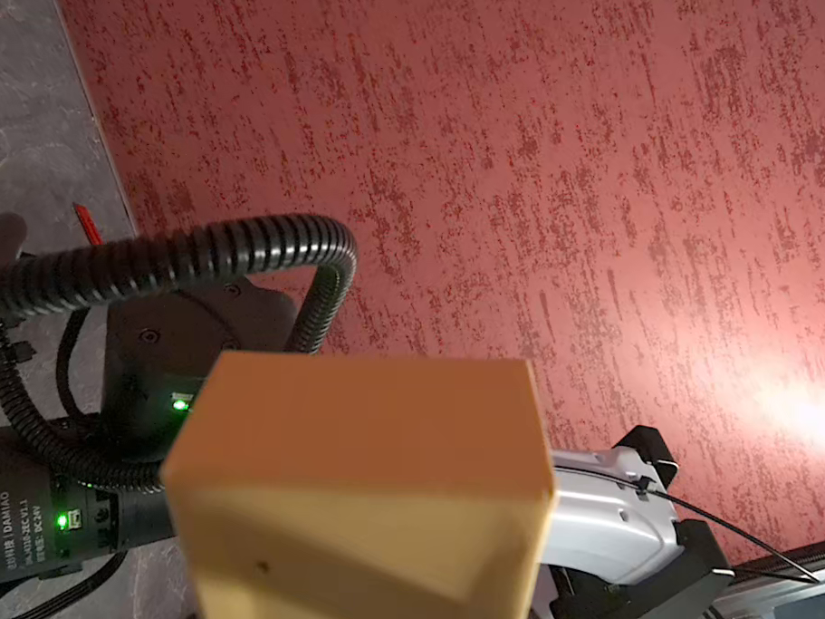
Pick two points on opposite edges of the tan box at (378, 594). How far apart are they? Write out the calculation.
True size ≈ 4.3 cm
Edges: (196, 589), (530, 599)
Size in pixels = √((530 - 196)² + (599 - 589)²) = 334 px
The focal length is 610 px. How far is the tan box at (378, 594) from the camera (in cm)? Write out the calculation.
Distance = focal length × true size / size in pixels = 610 × 4.3 / 334 = 7.9 cm
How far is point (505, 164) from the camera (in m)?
0.76
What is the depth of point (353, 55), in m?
0.75
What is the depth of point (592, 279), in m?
0.77
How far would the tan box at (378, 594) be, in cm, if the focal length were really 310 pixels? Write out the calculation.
Distance = focal length × true size / size in pixels = 310 × 4.3 / 334 = 4.0 cm
